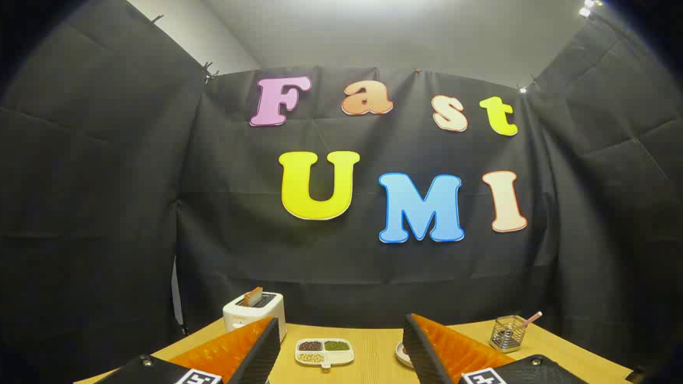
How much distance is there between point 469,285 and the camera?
87.2cm

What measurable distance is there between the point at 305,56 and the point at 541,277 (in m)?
2.72

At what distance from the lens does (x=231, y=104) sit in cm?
109.8

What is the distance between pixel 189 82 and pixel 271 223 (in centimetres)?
96.7

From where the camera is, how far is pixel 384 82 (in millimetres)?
1156

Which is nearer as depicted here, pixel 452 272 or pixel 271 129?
pixel 452 272

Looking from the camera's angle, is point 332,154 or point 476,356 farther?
point 332,154

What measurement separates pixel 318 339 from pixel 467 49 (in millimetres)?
2567

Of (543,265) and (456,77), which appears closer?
(543,265)

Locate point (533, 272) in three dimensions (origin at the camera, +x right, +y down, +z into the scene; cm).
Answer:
(88.2, 38.6, 85.8)

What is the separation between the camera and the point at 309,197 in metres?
0.98

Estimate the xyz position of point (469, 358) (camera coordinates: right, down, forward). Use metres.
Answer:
(0.058, 0.083, 0.079)

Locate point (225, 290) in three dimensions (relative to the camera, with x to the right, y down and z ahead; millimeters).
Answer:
(-467, 436, 861)

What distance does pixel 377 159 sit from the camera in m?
1.03

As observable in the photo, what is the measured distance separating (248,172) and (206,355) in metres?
0.99

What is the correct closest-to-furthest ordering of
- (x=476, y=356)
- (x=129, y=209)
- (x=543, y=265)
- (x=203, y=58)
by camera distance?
(x=476, y=356) → (x=129, y=209) → (x=543, y=265) → (x=203, y=58)

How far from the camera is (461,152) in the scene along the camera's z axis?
104.7 centimetres

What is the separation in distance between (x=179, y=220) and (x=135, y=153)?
387 millimetres

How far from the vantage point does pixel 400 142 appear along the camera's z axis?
3.468 feet

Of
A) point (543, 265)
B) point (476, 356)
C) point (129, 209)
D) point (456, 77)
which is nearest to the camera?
point (476, 356)

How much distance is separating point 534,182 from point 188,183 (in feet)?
5.36

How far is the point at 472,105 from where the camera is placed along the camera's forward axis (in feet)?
3.71

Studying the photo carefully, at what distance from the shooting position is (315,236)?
3.054ft
